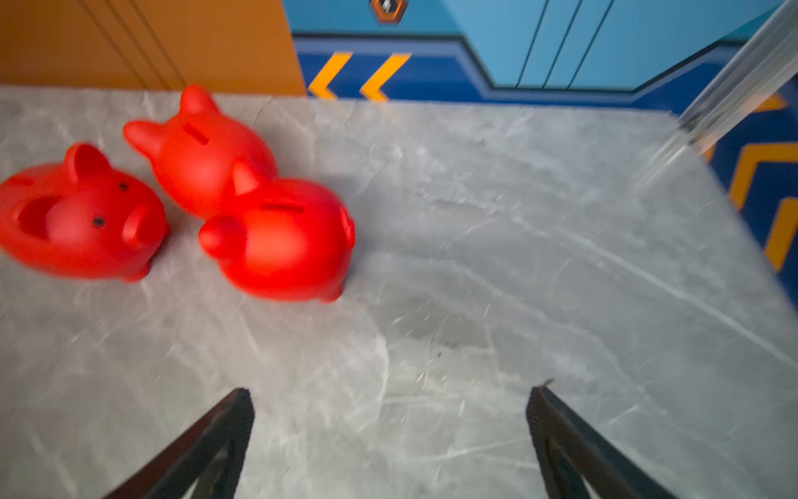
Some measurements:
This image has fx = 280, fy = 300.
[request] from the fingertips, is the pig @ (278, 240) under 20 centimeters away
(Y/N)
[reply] Y
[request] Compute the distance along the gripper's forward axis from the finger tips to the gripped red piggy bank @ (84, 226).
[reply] roughly 14.5 centimeters
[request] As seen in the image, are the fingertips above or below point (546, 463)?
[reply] above
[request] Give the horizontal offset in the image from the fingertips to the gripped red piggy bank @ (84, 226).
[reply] left 25.1 centimeters
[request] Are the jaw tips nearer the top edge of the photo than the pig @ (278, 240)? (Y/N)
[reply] N
